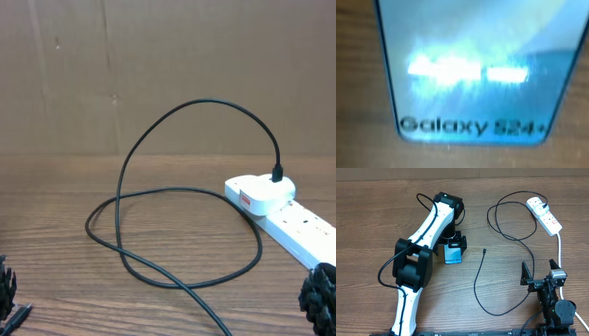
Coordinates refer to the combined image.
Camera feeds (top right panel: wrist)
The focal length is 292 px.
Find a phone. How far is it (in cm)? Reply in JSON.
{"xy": [486, 42], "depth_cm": 10.9}
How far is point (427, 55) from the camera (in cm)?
11.5
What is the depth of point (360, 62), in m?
0.128
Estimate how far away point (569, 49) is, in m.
0.108
